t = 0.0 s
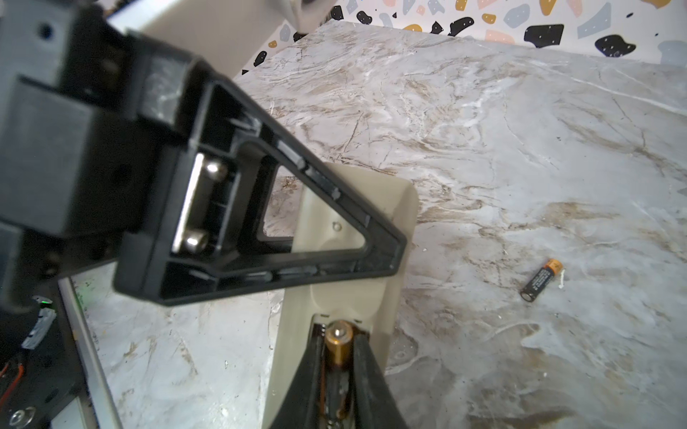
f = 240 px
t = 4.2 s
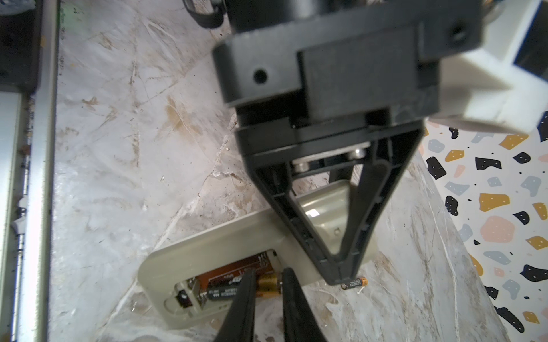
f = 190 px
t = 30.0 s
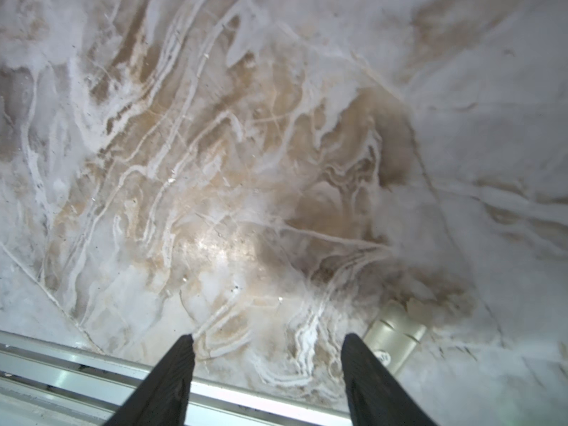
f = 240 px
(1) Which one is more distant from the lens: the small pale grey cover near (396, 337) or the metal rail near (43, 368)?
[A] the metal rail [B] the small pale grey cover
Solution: A
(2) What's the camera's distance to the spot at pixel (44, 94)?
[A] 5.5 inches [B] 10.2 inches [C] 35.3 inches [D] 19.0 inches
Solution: A
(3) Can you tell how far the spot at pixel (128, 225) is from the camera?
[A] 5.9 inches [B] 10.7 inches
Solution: A
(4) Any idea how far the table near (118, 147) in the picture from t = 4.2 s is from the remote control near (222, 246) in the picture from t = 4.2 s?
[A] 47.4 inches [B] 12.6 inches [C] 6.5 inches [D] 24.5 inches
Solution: C
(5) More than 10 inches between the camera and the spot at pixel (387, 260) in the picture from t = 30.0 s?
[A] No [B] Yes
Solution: A
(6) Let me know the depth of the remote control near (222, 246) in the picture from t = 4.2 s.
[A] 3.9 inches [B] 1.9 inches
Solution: A
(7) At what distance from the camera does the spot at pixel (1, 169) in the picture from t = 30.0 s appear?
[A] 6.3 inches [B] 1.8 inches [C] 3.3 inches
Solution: A
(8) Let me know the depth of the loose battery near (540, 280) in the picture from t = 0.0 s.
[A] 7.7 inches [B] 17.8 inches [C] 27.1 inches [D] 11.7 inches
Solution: A
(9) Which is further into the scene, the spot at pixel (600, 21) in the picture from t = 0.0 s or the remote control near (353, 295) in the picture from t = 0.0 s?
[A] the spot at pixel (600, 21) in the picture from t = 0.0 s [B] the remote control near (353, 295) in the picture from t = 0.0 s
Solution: A
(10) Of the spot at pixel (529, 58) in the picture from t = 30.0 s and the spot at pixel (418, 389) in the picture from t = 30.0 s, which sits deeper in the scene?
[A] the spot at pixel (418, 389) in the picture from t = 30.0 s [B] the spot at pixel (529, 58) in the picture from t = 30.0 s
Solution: A
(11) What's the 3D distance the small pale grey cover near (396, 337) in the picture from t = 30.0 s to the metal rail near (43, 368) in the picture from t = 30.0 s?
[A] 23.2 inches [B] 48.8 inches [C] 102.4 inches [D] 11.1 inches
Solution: D
